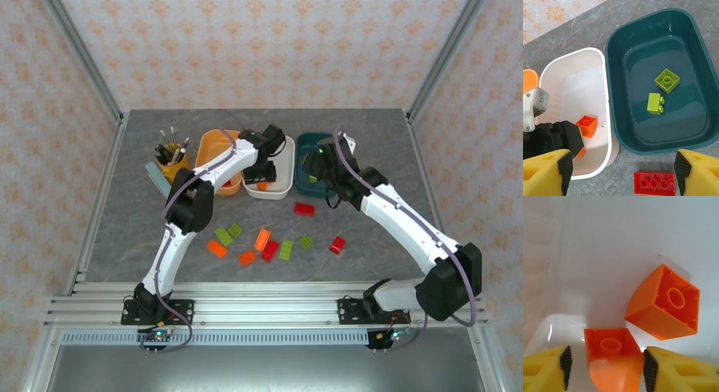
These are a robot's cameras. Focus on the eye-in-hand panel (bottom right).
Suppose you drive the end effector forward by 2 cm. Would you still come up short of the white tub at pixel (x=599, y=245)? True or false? True
